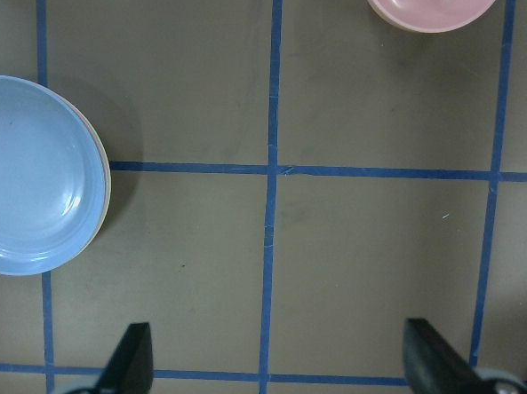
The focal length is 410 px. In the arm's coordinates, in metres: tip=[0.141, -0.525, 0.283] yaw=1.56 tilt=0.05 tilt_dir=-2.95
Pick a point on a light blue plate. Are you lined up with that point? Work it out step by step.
Light blue plate: pixel (34, 176)
Where the gripper would land: (259, 218)
Error right in the picture ≈ -0.240 m
Error up in the picture ≈ 0.051 m
Picture right, in the arm's axes = (cos(yaw), sin(yaw)) = (cos(1.56), sin(1.56)) = (0.011, 1.000)
Picture up, in the arm's axes = (-sin(yaw), cos(yaw)) = (-1.000, 0.011)
Move = error right * picture right + error up * picture up = -0.240 * (0.011, 1.000) + 0.051 * (-1.000, 0.011) = (-0.054, -0.239) m
New position = tip + move = (0.141, -0.525) + (-0.054, -0.239) = (0.087, -0.764) m
Length of the move = sqrt((-0.054)^2 + (-0.239)^2) = 0.245 m
Lined up (within 0.02 m)? 0.245 >= 0.02, so no
